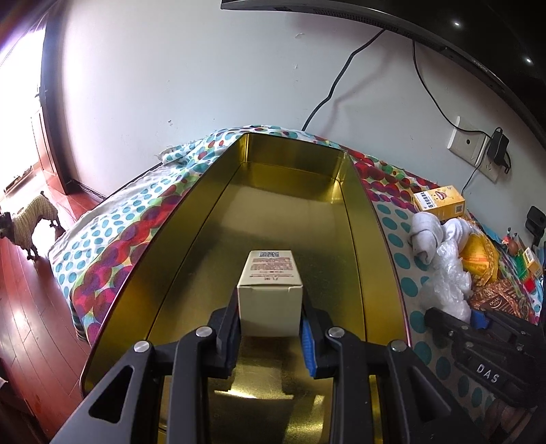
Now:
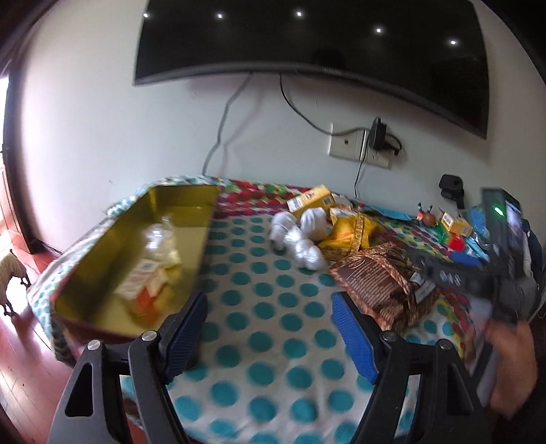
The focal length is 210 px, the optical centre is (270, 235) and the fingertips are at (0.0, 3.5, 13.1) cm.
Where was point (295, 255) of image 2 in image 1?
[445, 276]
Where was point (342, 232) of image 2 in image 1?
[477, 255]
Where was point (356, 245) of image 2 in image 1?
[487, 275]
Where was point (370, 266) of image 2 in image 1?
[508, 311]
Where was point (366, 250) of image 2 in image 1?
[494, 283]
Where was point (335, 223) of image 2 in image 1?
[469, 241]
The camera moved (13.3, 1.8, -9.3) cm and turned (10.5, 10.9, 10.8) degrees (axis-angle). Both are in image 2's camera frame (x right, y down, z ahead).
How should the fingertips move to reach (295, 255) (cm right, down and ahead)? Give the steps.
Same point in image 1: (445, 276)
Lens distortion: too large to triangulate
Depth ≈ 27.9 cm
Right of the camera = (x − centre x) × depth ÷ focal length = (295 − 270) × 27.9 ÷ 210 = 3.3 cm
Down from the camera = (y − centre y) × depth ÷ focal length = (255 − 235) × 27.9 ÷ 210 = 2.7 cm
Offset = (right, down, depth) − fingertips = (3.3, 2.7, 27.9) − (0.0, 3.5, 13.1) = (3.3, -0.8, 14.8) cm
Between the fingers? no
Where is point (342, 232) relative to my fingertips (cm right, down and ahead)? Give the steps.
Same point in image 1: (477, 255)
Lens distortion: too large to triangulate
Depth ≈ 31.7 cm
Right of the camera ≈ 11.4 cm
Down from the camera ≈ -0.4 cm
Offset = (right, down, depth) − fingertips = (11.4, -0.4, 31.7) − (0.0, 3.5, 13.1) = (11.4, -3.9, 18.6) cm
Between the fingers? no
